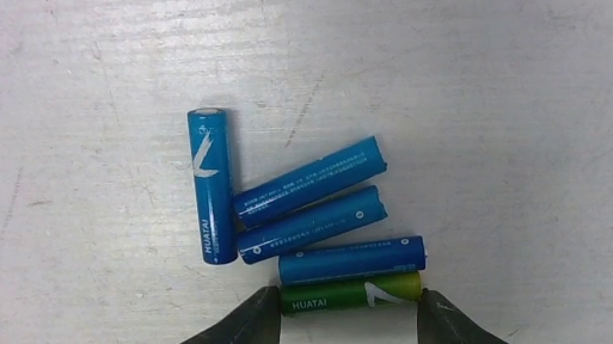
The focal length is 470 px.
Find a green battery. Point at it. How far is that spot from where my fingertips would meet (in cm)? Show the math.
Where the fingertips would meet: pixel (347, 299), depth: about 14.9 cm
Green battery: pixel (403, 288), depth: about 13.9 cm
Ahead = object depth - fingertip depth = 13.9 - 14.9 = -1.0 cm
Right of the fingertips: about 1.7 cm
Down from the fingertips: about -0.4 cm
Total distance = sqrt(ahead^2 + right^2 + down^2) = sqrt((-1.0)^2 + 1.7^2 + (-0.4)^2) = 2.0 cm
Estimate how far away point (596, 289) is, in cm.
15.2
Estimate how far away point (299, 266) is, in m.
0.137
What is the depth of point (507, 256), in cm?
14.7
